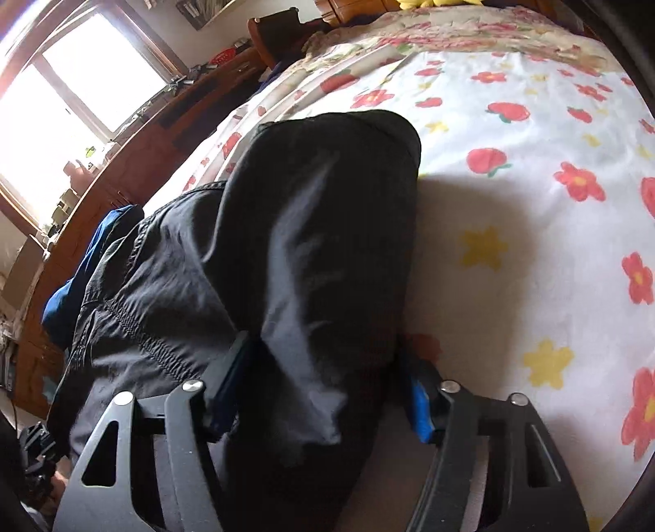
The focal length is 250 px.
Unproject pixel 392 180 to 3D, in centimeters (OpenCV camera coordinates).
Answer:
(3.3, -4.3, 10.8)

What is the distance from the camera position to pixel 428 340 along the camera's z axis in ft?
0.35

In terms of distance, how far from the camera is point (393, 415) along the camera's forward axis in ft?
0.31

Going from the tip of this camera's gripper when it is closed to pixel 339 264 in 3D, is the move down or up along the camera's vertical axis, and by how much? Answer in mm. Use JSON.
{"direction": "up", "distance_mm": 41}

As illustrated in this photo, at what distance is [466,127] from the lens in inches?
6.71

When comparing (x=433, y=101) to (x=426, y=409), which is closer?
(x=426, y=409)

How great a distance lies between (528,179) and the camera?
4.61 inches

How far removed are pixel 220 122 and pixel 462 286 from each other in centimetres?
144.6

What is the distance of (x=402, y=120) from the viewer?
0.12 metres

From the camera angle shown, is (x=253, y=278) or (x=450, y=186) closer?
(x=253, y=278)

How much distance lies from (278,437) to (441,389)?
0.205ft

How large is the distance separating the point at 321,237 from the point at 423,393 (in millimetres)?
66

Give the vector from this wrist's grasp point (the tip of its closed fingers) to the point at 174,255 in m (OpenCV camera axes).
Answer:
(-0.094, -0.049, 0.013)

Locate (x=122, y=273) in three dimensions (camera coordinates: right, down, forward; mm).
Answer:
(-158, -1, 155)

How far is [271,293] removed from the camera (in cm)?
10.2

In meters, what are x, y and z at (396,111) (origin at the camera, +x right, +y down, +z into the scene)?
(0.085, -0.184, 0.233)

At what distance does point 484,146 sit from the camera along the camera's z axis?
15.0cm

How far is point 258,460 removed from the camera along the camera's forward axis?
3.09 inches

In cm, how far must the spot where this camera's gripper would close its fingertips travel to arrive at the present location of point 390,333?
4.5

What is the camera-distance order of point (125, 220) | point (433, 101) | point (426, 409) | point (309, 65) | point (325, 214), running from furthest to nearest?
point (309, 65) > point (125, 220) > point (433, 101) > point (325, 214) > point (426, 409)

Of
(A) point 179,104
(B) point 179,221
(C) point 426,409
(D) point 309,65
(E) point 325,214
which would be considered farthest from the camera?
(A) point 179,104

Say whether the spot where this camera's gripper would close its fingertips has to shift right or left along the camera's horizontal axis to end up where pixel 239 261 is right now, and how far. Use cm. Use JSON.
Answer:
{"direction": "left", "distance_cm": 3.8}

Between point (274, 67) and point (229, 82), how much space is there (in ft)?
1.38

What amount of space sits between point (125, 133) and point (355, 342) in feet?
5.46

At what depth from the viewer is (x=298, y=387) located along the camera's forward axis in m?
0.09

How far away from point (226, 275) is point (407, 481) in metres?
0.12

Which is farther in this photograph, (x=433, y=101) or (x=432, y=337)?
(x=433, y=101)
